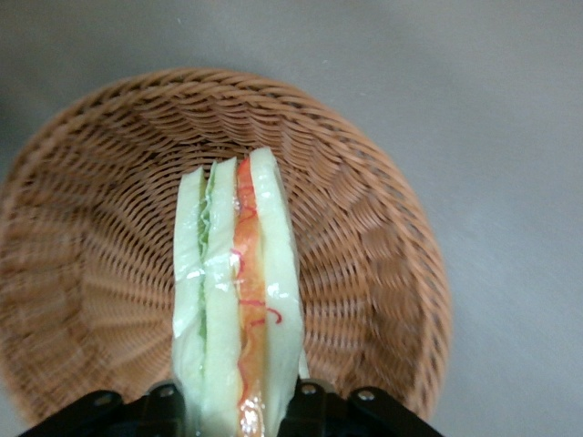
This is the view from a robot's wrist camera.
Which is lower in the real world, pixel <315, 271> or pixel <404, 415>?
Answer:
Pixel <315, 271>.
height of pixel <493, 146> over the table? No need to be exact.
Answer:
0 centimeters.
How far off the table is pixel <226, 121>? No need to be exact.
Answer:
3 centimeters.
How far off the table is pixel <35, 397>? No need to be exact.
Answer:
5 centimeters.
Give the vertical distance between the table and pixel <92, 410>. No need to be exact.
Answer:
16 centimeters.
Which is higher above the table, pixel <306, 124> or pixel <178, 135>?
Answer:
Pixel <306, 124>.
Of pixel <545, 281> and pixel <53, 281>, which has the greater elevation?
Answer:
Pixel <53, 281>.
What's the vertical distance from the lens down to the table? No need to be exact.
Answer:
24 centimeters.
